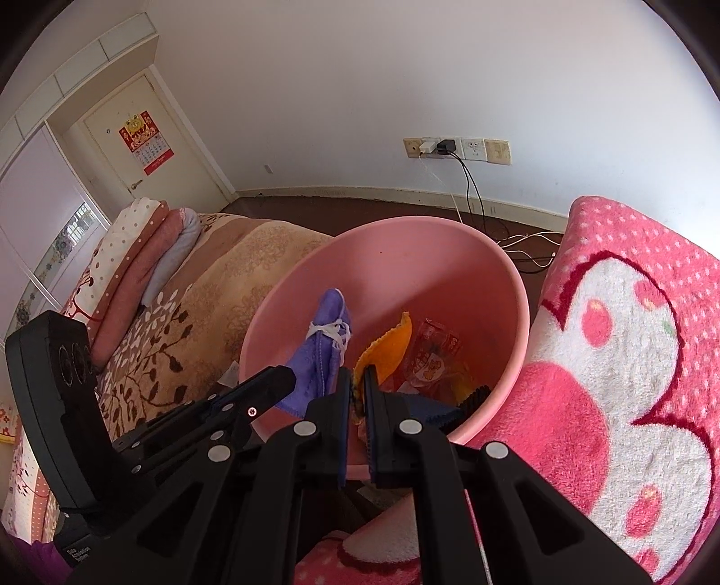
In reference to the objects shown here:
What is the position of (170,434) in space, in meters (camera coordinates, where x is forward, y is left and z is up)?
(0.119, 0.107, -0.074)

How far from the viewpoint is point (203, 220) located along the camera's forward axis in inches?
23.18

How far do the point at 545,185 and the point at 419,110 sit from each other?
0.504 metres

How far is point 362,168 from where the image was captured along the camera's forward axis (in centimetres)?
124.7

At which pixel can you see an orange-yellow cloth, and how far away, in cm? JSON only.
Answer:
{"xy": [389, 347], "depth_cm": 13.4}

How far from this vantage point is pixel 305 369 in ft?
0.560

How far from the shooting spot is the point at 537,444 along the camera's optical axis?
0.113 meters

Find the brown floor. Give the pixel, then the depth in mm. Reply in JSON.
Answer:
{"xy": [518, 225], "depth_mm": 871}

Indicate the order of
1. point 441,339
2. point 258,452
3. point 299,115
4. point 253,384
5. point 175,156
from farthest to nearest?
1. point 175,156
2. point 299,115
3. point 441,339
4. point 253,384
5. point 258,452

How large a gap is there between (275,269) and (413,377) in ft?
0.692

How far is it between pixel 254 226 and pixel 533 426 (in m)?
0.430

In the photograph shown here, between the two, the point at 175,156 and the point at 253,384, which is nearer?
the point at 253,384

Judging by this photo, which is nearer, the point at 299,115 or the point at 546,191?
the point at 546,191

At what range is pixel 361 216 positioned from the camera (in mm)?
1349

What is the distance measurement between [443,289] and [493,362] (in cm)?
9.1

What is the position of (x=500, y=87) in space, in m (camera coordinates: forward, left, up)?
(0.532, -0.410, 0.630)

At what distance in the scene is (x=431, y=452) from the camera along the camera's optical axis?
2.58 inches

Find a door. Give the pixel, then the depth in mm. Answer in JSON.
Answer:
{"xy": [153, 149], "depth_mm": 1827}

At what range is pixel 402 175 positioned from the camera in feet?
3.682

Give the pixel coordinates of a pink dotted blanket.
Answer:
[630,338]

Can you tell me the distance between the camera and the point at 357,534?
5.33 inches
